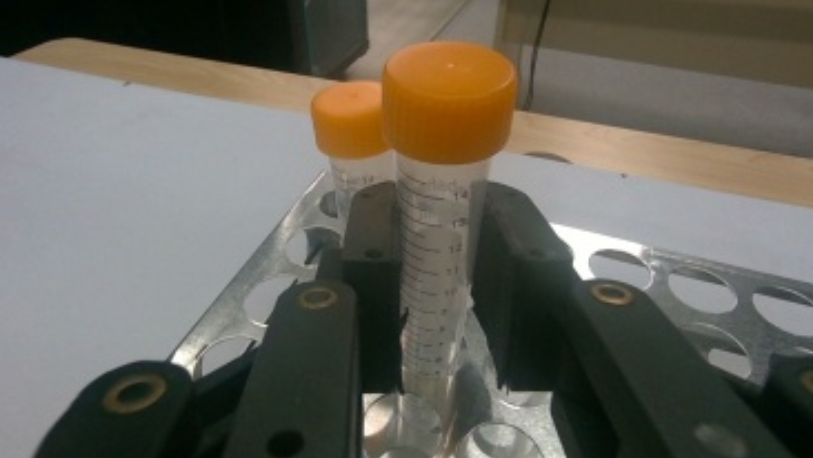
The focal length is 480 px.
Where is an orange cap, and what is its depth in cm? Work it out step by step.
Location: (449, 78)
Edge pixels: (385, 103), (514, 103)
Size in the image = 514 - 385 = 129 px
True size ≈ 1.9 cm
Distance = focal length × true size / size in the image = 480 × 1.9 / 129 = 7.1 cm
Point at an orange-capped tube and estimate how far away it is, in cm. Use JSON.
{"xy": [347, 103], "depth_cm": 11.4}
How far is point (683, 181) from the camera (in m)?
0.339
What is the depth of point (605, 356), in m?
0.062
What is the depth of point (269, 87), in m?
0.445
